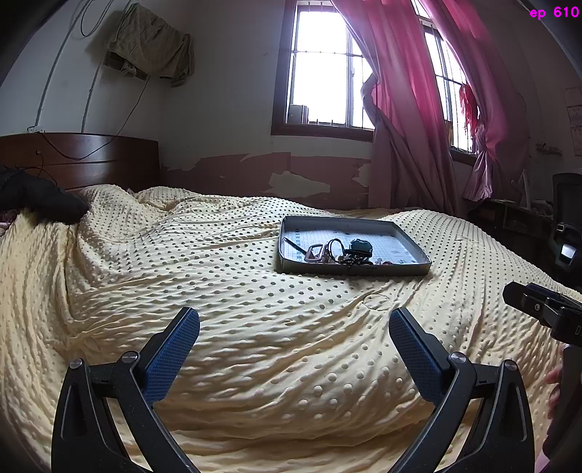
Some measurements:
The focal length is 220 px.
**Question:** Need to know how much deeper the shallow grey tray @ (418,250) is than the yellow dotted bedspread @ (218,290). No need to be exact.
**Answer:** 20 cm.

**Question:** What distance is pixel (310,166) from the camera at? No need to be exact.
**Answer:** 132 cm.

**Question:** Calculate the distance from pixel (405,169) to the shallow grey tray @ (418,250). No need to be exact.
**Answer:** 92 cm.

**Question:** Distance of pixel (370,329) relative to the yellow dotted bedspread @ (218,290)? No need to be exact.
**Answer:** 23 cm.

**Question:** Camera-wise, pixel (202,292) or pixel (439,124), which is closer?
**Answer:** Pixel (202,292).

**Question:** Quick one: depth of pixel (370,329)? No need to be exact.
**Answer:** 28 cm.

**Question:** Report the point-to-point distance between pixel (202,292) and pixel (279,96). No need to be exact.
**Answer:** 137 cm.

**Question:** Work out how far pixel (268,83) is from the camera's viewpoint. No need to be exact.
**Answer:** 119 cm.

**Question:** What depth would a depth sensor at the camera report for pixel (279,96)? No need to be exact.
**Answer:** 121 cm.

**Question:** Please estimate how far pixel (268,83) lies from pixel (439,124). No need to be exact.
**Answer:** 112 cm.

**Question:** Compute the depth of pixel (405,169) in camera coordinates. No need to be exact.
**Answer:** 120 cm.

